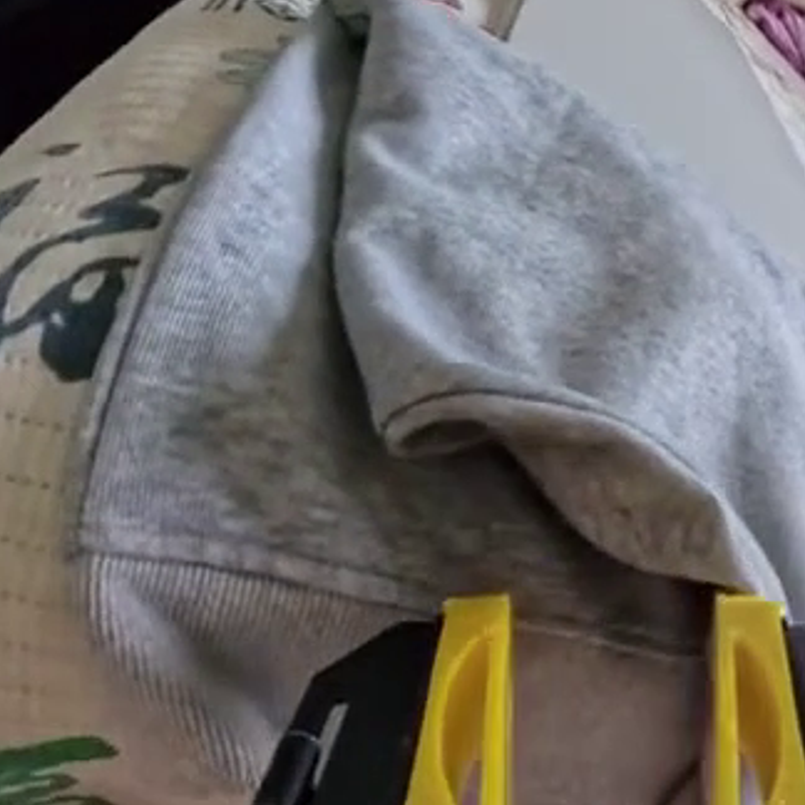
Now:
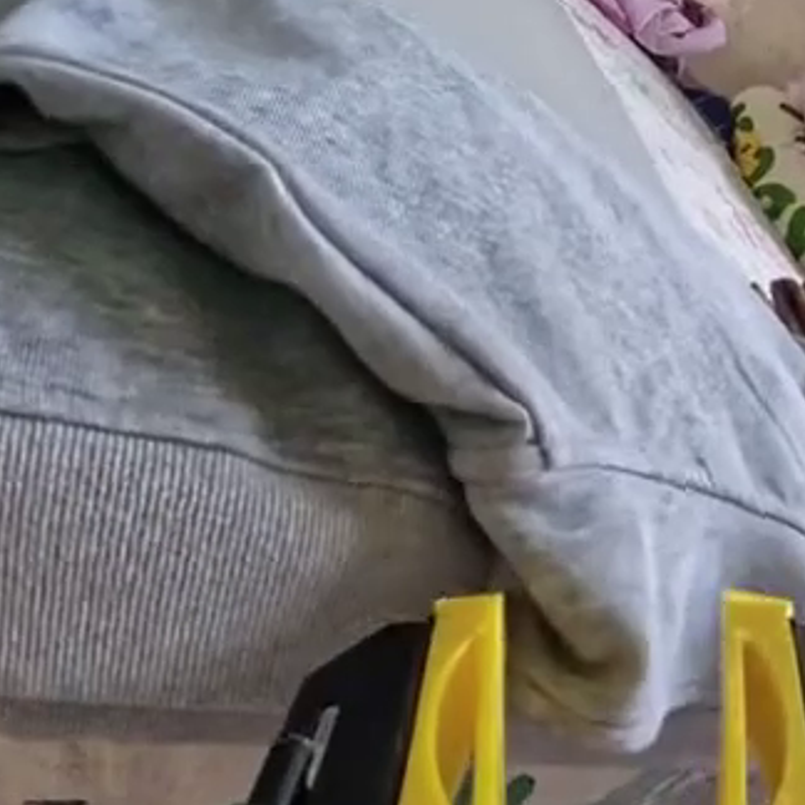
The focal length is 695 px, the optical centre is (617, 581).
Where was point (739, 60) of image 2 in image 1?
out of view
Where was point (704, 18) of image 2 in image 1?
out of view
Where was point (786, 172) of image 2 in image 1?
out of view
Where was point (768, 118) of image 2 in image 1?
out of view
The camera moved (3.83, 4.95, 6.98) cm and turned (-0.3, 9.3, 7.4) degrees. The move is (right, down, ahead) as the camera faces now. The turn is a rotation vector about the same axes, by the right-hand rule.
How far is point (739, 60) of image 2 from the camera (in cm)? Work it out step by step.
Match in image 1: out of view, so can't triangulate
Depth: about 208.3 cm
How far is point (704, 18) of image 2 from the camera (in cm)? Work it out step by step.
Match in image 1: out of view, so can't triangulate
Depth: about 175.0 cm
